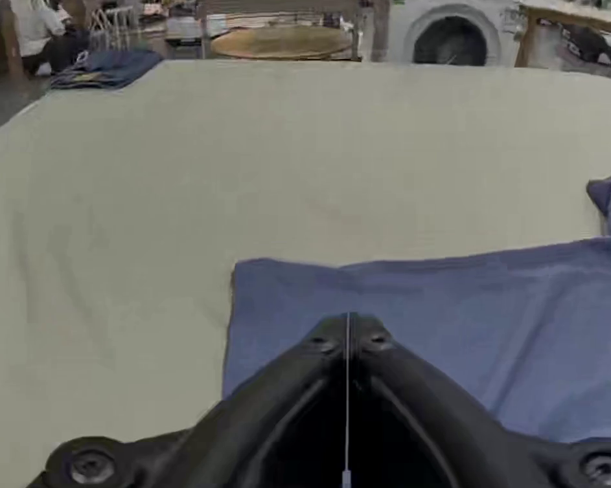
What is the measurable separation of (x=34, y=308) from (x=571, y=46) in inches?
201.54

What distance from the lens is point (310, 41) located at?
1635 millimetres

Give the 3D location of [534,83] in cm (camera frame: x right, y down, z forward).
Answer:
(64.0, -42.0, 82.3)

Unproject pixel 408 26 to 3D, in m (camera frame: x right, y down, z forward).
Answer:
(0.414, -0.871, 1.266)

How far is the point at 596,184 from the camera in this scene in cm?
44.5

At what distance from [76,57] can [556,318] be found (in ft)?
12.661

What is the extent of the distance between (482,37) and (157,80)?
1.312 m

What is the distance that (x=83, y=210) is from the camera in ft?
1.486

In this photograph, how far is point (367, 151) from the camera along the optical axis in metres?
0.562

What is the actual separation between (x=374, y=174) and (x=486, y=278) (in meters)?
0.233

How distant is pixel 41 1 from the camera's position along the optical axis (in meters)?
2.346

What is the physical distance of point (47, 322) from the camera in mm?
325

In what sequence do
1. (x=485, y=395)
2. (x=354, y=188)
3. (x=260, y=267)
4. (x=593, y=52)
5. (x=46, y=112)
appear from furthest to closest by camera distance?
(x=593, y=52), (x=46, y=112), (x=354, y=188), (x=260, y=267), (x=485, y=395)

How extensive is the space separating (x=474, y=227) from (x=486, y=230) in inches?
0.62

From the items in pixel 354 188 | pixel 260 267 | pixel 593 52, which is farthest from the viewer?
pixel 593 52

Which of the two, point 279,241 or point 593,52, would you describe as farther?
point 593,52

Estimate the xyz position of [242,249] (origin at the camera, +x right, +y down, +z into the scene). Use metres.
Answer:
(-0.070, 0.007, 0.408)

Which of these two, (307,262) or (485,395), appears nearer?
(485,395)

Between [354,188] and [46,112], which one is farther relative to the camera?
[46,112]

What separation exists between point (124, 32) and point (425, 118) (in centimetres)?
438.8

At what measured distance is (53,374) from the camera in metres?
0.287

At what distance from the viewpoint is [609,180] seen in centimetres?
43.9

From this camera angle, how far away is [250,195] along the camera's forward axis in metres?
0.480
